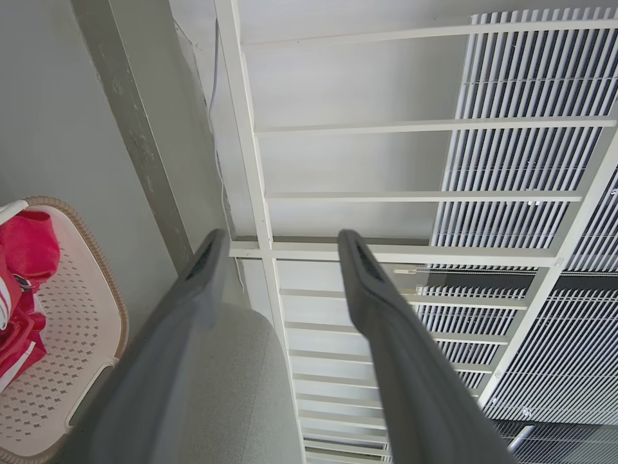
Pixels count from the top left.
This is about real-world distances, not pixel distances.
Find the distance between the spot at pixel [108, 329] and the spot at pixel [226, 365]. Roughly 25 cm in a straight line.
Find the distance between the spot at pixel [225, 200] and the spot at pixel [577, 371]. Roughly 149 cm in a straight line.
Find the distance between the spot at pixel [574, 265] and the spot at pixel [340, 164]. Roughly 79 cm in a straight line.
